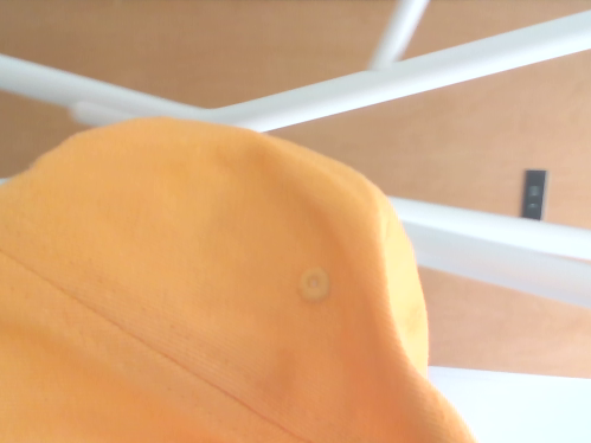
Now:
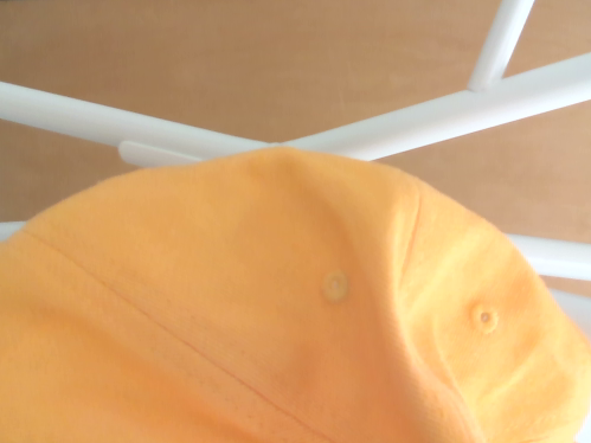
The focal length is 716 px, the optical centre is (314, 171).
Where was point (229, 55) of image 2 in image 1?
[170, 62]
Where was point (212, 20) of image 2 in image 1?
[155, 28]
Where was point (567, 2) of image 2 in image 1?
[488, 33]
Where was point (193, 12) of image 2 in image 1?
[137, 19]
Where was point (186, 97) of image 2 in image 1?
hidden
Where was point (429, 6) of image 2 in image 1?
[363, 28]
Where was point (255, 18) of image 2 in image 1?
[197, 29]
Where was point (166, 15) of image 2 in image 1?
[110, 21]
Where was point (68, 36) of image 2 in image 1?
[9, 35]
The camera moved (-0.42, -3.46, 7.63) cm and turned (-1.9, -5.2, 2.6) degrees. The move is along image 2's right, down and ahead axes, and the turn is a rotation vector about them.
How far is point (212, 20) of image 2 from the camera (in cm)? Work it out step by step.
Same point in image 1: (155, 28)
Lens distortion: small
Without the rotation = (155, 28) rotated by (1.9, 5.2, -2.6) degrees = (214, 12)
Parallax in y = 12 - 20 = -8 px, too small to triangulate
Depth by eye ≈ 167.4 cm
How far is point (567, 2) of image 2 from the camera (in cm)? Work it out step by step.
Same point in image 1: (488, 33)
Lens distortion: small
Without the rotation = (488, 33) rotated by (1.9, 5.2, -2.6) degrees = (553, -5)
Parallax in x = 553 - 567 = -14 px
Pixels from centre = 553 - 314 = 239 px
Depth = (focal length * move right - pixels from centre * move ahead) / parallax = (716 * (-0.42) - 239 * 7.63) / (-14) = (-300.72 - 1823.57) / (-14) = -2124.29 / (-14) = 151.7 cm
